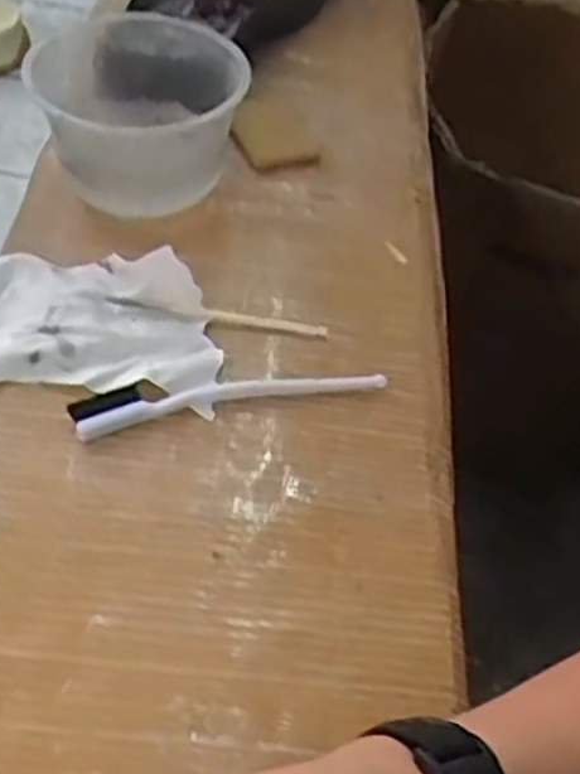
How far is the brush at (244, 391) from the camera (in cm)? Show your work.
Edges: (75, 430), (384, 375)
Real span across the view: about 16.9 cm
Span in the image = sqrt((384 - 75)^2 + (430 - 375)^2) = 314 px
Focal length: about 920 px
Distance from the camera = focal length * real span / span in the image = 920 * 16.9 / 314 = 49.5 cm
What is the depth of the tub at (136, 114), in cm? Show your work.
Edges: (20, 74), (251, 74)
Real span across the view: about 15.3 cm
Span in the image = 251 - 20 = 231 px
Distance from the camera = focal length * real span / span in the image = 920 * 15.3 / 231 = 60.9 cm
